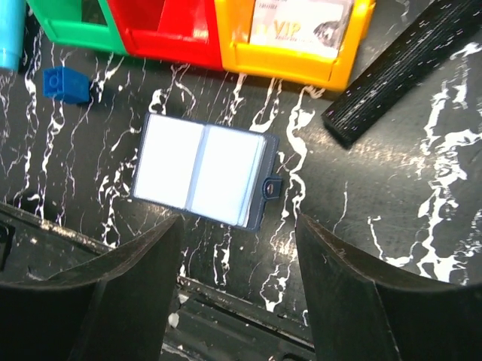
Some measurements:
Q: distance between the card holder located at (224, 163) and the blue block located at (65, 84)?
About 216mm.

Teleop here, how wide is the card holder so I can set the jaws?
I'd say 100mm.

Depth estimate for the card holder, please.
The camera is 312mm from the card holder.

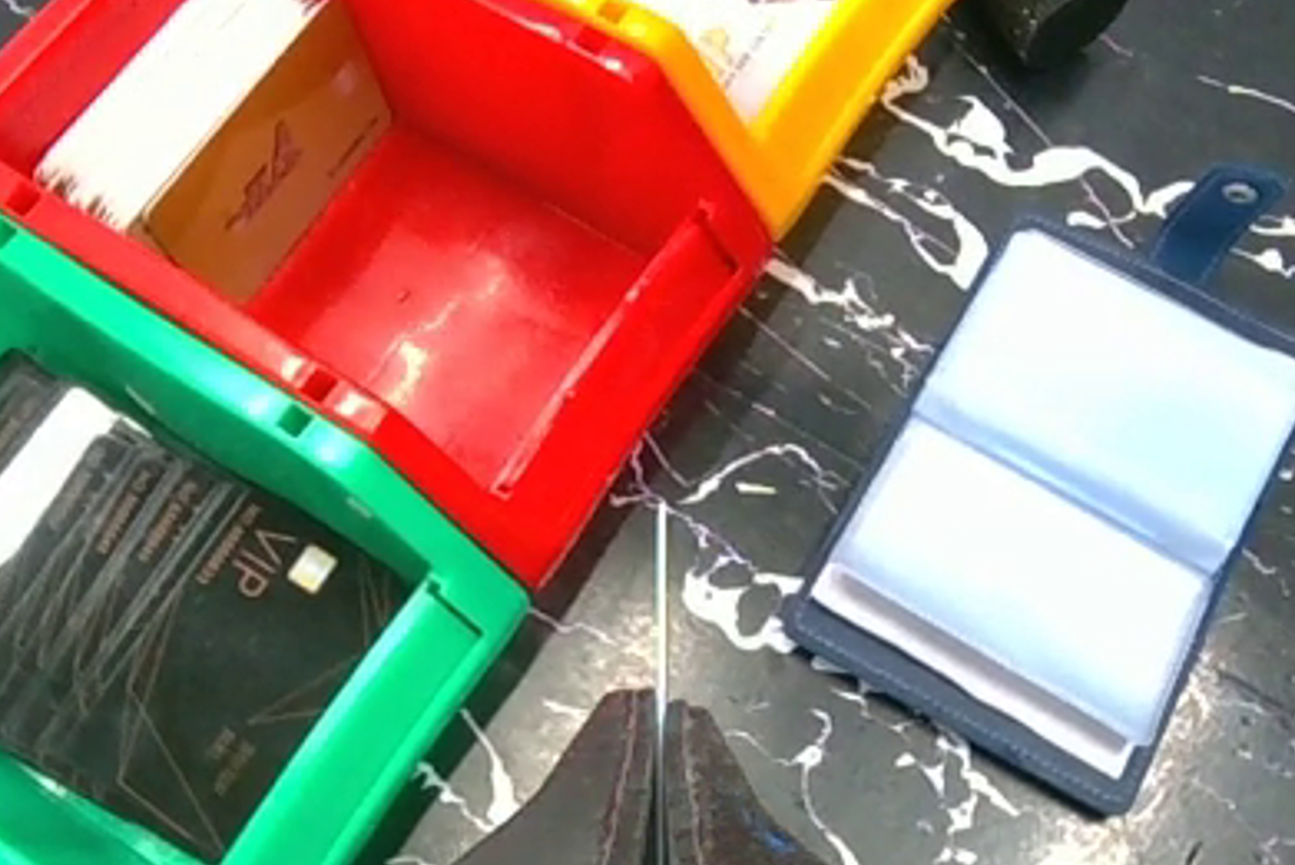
Depth estimate for the card holder located at (1018, 575), please.
The camera is 351mm from the card holder located at (1018, 575).

